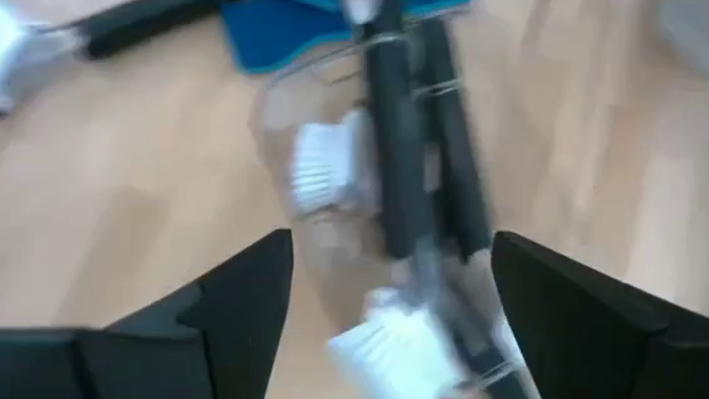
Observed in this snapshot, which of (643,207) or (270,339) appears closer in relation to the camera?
(270,339)

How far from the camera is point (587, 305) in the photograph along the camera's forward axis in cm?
7.1

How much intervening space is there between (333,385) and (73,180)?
0.849ft

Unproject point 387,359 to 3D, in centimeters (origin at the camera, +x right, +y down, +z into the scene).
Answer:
(1.7, 8.1, 21.0)

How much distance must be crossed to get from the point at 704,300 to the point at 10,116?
1.958ft

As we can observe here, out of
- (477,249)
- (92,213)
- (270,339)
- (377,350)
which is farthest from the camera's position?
(92,213)

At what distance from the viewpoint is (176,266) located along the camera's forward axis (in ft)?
1.035

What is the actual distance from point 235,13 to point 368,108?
190 mm

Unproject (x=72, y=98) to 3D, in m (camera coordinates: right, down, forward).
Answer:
(-0.233, -0.083, 0.331)

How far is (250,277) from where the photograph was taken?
0.082m

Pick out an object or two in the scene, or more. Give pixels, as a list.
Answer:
- small clear bin (284,102)

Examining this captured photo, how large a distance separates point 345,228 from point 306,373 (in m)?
0.114

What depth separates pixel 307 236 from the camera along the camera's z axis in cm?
32.9

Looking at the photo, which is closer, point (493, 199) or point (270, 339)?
point (270, 339)

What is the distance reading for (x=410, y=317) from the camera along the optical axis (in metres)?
0.213

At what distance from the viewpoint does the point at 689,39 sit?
1.210 ft

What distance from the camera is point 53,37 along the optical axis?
31.8 centimetres

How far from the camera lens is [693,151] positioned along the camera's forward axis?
0.376 m
